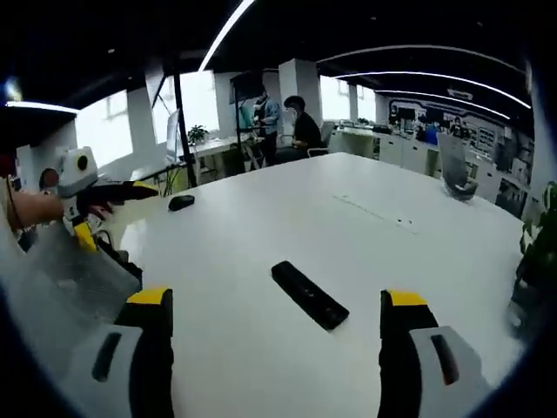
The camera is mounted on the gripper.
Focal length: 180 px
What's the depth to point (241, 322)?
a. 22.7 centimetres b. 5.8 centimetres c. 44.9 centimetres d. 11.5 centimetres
a
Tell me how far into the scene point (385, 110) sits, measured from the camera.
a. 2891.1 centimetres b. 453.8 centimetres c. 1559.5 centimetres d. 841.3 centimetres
b
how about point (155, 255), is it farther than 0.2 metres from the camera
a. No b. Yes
b
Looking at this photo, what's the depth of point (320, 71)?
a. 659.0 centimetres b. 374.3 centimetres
b
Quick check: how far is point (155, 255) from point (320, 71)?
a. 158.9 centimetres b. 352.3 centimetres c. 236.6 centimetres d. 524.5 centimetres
d
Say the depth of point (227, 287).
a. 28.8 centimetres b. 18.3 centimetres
a
